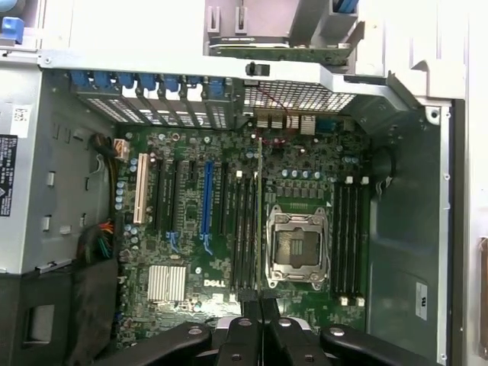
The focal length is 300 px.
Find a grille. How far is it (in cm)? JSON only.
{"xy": [302, 97], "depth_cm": 31.0}
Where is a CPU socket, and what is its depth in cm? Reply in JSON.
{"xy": [297, 258], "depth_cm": 37.2}
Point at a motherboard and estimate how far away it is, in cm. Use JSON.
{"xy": [249, 207], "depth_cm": 37.7}
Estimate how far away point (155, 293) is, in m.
0.362
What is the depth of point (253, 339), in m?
0.088
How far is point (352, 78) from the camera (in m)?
0.258
